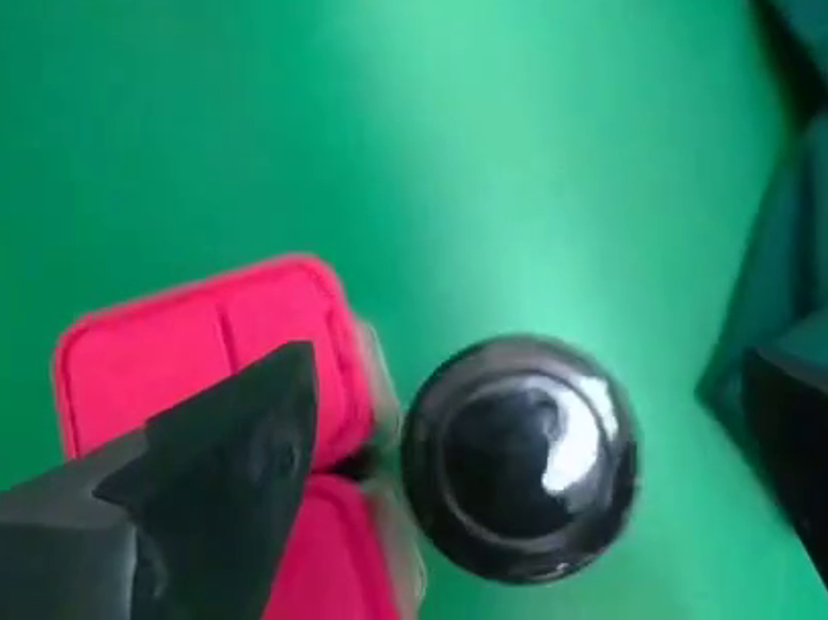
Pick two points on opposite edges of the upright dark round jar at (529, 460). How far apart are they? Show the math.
True span ≈ 4.4 cm
Endpoints: (401, 460), (637, 460)
Span in pixels = 637 - 401 = 236 px
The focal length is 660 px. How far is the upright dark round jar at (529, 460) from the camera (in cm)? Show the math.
Distance from the camera = focal length * true span / span in pixels = 660 * 4.4 / 236 = 12.3 cm
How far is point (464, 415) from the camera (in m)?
0.122
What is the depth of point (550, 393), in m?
0.123
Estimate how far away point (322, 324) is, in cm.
15.0
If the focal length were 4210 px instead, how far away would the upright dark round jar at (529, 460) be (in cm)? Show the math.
Distance from the camera = focal length * true span / span in pixels = 4210 * 4.4 / 236 = 78.5 cm
